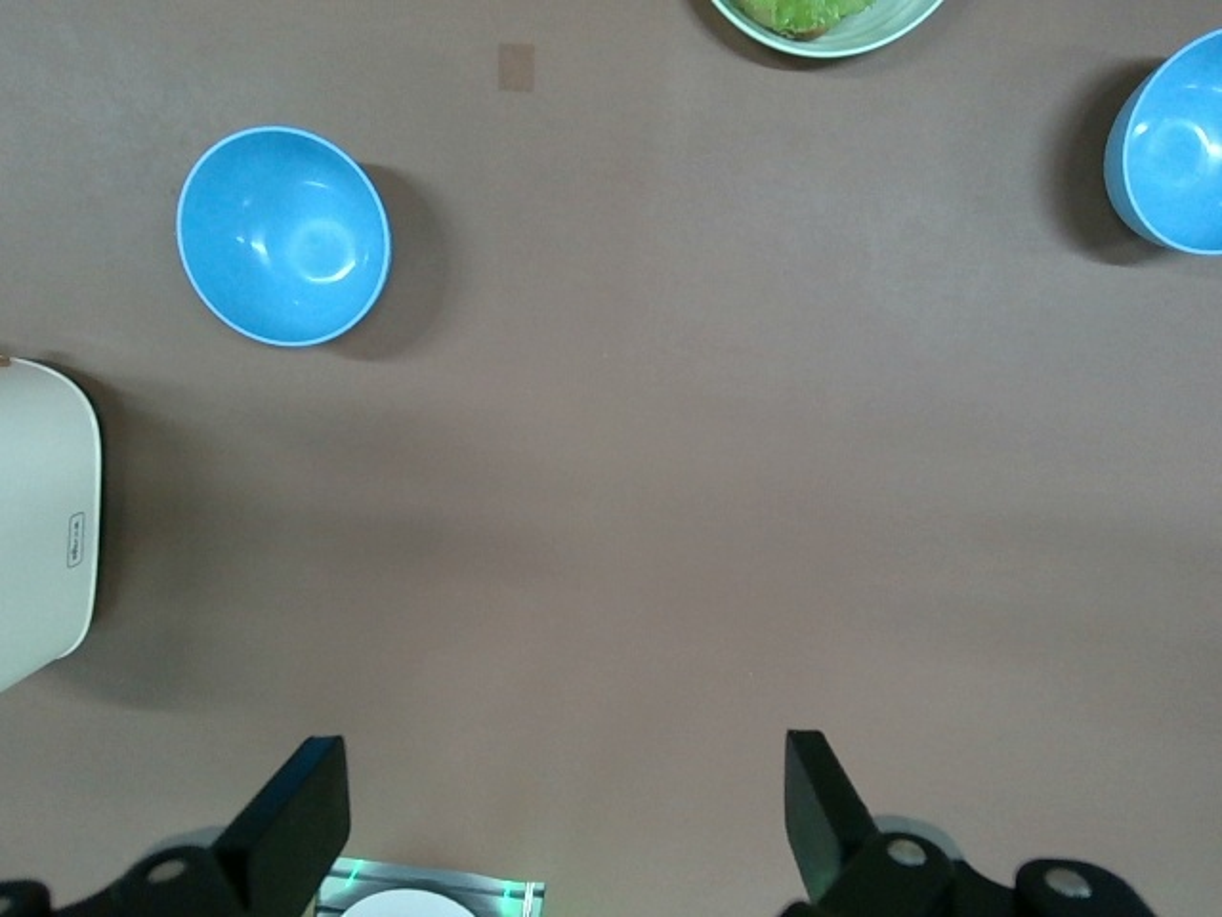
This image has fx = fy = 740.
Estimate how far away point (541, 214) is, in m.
0.518
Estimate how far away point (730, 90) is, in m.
0.501
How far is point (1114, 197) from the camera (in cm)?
49.5
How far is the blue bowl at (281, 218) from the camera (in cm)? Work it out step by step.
True size ≈ 13.5 cm
Edges: (284, 127), (284, 344)
Apparent size = 344 - 127 = 217 px
Distance from the camera = focal length · true size / apparent size = 740 · 13.5 / 217 = 46.0 cm
